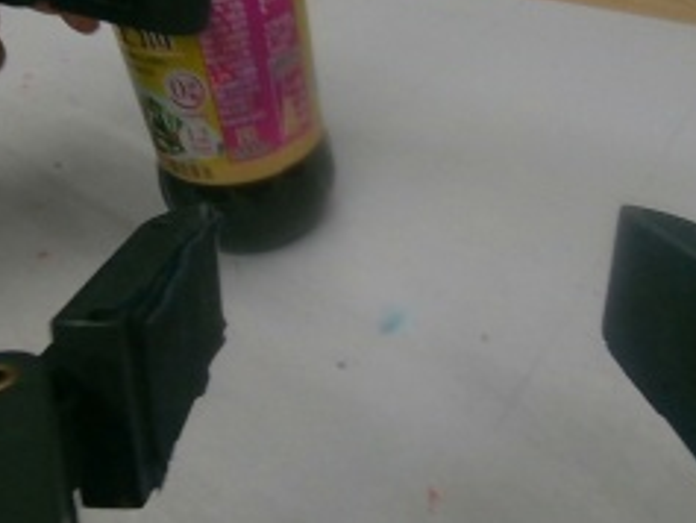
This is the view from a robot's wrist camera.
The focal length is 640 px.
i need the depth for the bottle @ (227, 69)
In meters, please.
Close to 0.186m.

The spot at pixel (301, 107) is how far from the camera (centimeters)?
The depth is 20.9cm.

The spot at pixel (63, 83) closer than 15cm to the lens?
no

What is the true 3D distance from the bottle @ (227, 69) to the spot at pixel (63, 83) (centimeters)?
Around 21.2cm.

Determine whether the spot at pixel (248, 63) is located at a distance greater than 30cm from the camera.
no

